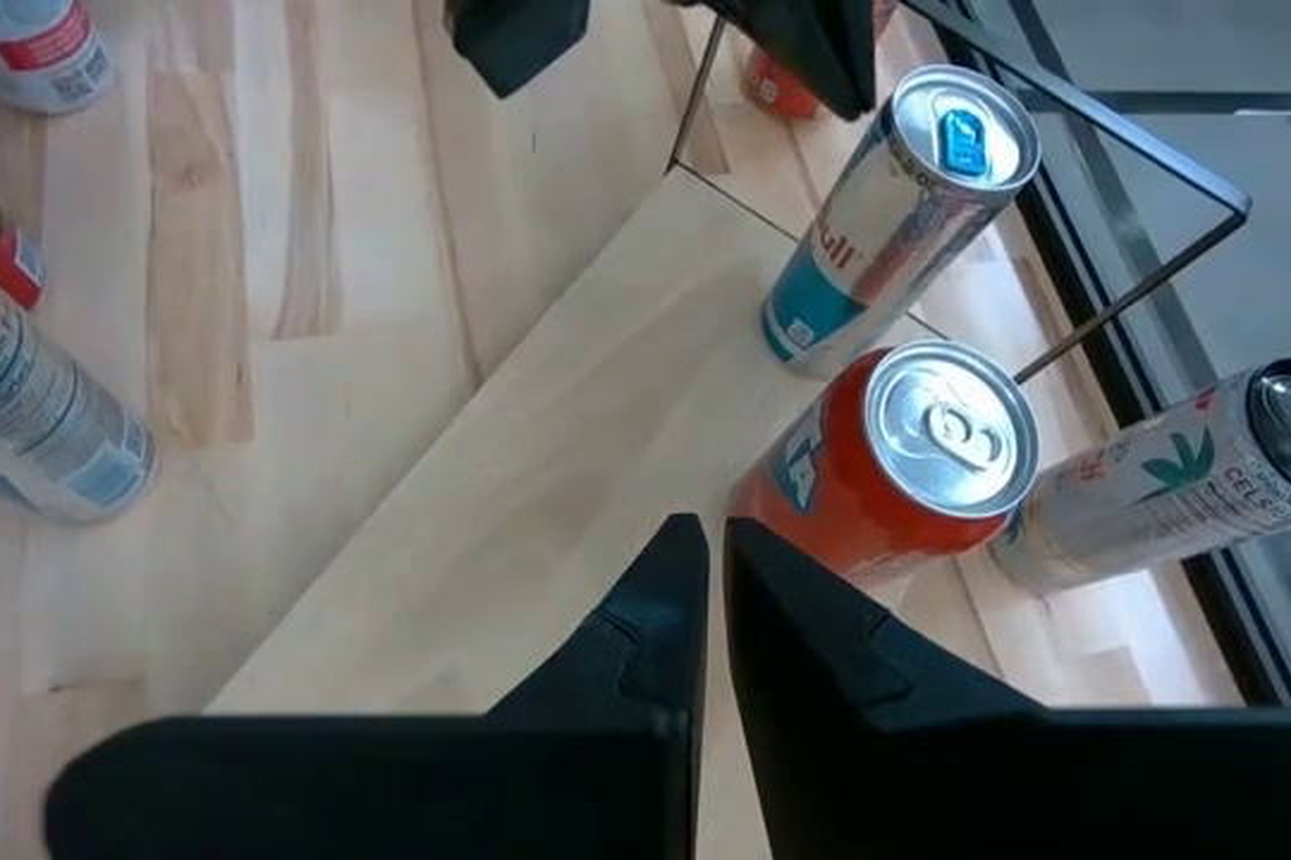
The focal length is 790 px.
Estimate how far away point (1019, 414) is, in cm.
22.8
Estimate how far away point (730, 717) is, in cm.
29.7
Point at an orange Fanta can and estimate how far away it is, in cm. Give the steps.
Pixel: (924, 455)
Endpoints: (818, 397), (982, 543)
Size in the image = sqrt((982 - 818)^2 + (543 - 397)^2) = 220 px
True size ≈ 6.2 cm
Distance = focal length * true size / size in the image = 790 * 6.2 / 220 = 22.3 cm
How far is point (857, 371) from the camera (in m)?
0.229
